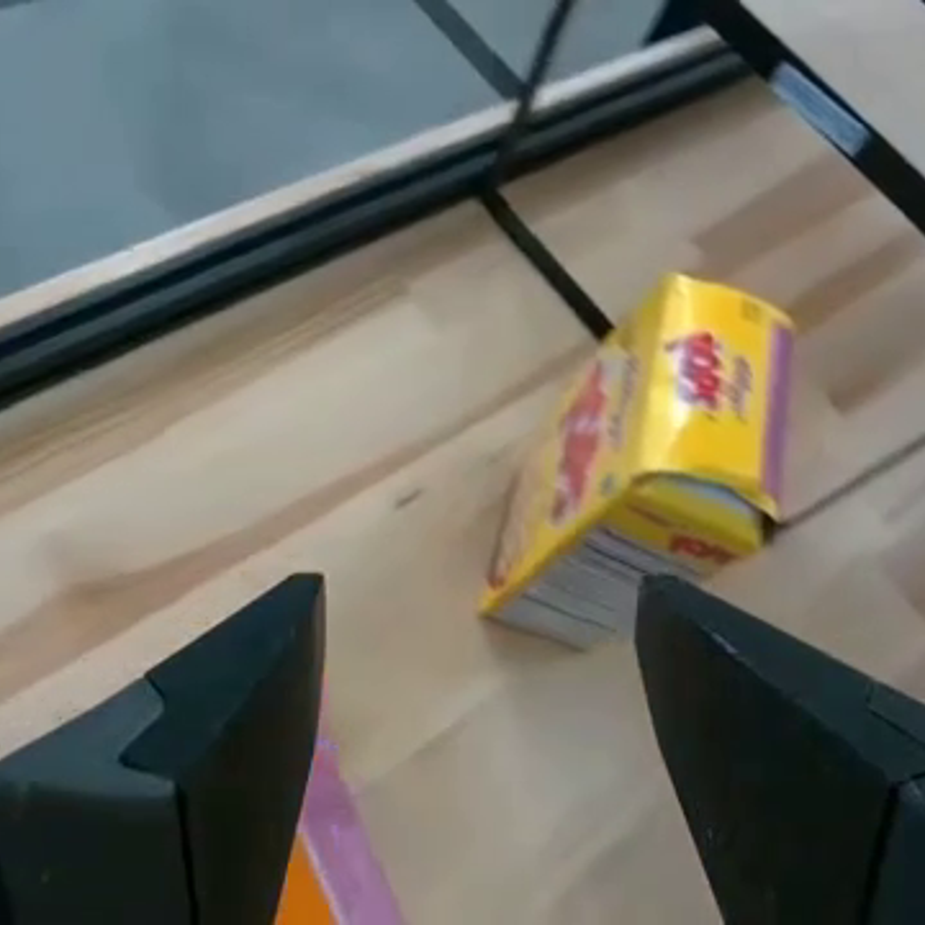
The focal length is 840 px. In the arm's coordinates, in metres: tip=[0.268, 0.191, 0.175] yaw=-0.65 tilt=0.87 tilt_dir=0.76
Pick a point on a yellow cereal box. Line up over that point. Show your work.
Yellow cereal box: at (648, 484)
Spot straight below the gripper: (339, 799)
Gap right in the picture ≈ 0.059 m
Gap up in the picture ≈ 0.059 m
Picture right, in the arm's axes = (cos(yaw), sin(yaw)) = (cos(-0.65), sin(-0.65)) = (0.796, -0.605)
Picture up, in the arm's axes = (-sin(yaw), cos(yaw)) = (0.605, 0.796)
Move = gap right · picture right + gap up · picture up = 0.059 · (0.796, -0.605) + 0.059 · (0.605, 0.796) = (0.083, 0.011) m
Goal = tip + move = (0.268, 0.191) + (0.083, 0.011) = (0.351, 0.202) m
Length of the move = √(0.083² + 0.011²) = 0.084 m
Lined up to begin with (within 0.02 m)? 0.084 ≥ 0.02, so no
